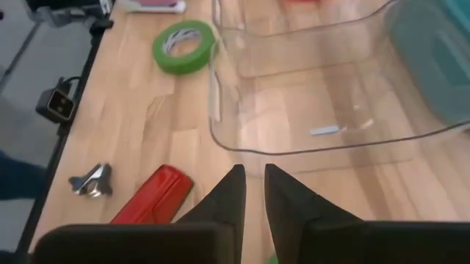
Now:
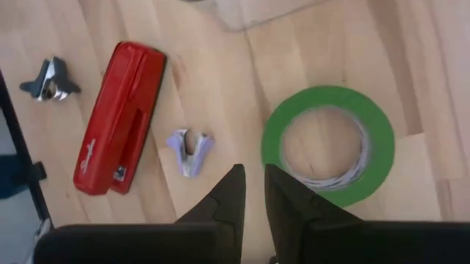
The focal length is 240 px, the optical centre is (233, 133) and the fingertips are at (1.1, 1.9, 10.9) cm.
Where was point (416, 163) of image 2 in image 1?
out of view
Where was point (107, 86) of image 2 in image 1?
[141, 194]
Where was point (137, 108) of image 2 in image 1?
[155, 220]
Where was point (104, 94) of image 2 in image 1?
[135, 200]
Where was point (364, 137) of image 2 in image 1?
out of view
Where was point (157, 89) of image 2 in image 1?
[178, 207]
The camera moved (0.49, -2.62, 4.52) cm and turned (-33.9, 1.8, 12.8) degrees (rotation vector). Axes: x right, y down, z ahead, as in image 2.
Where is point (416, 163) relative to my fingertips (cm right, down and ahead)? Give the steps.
Match in image 1: out of view, so can't triangulate
Depth by eye: about 23.8 cm
Right of the camera: about 18.4 cm
Down from the camera: about 3.0 cm
Offset = (right, down, depth) - fingertips = (18.4, 3.0, 23.8) - (1.1, 1.9, 10.9) = (17.3, 1.1, 12.9) cm
Would closing now pinch that exact spot? no
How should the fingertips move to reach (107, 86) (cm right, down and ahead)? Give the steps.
Match in image 1: (141, 194)
Lens distortion: small
Corrected for the turn = (141, 194) rotated by (33.9, -1.8, -12.8) degrees = (132, 69)
Disparity in x = 132 - 107 = 25 px
Pixels from centre = 132 - 233 = -101 px
Depth = (focal length * move right - pixels from centre * move ahead) / disparity = (240 * 0.49 - (-101) * 4.52) / 25 = (117.6 - (-456.52)) / 25 = 574.12 / 25 = 23.0 cm
Right of the camera: about -12.2 cm
Down from the camera: about -4.6 cm
Offset = (right, down, depth) - fingertips = (-12.2, -4.6, 23.0) - (1.1, 1.9, 10.9) = (-13.3, -6.5, 12.1) cm
Would closing now pinch that exact spot? no
